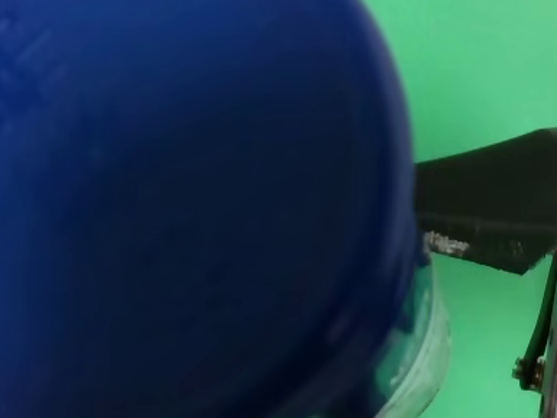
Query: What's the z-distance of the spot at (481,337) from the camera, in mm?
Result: 462 mm.
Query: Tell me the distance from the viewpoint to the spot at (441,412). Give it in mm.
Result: It's about 444 mm away.
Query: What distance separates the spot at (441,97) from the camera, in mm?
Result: Roughly 470 mm from the viewpoint.
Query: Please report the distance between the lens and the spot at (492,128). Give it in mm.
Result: Depth: 484 mm.
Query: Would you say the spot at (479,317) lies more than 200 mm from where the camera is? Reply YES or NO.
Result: YES
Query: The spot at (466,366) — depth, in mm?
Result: 455 mm.
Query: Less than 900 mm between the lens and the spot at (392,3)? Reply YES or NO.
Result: YES
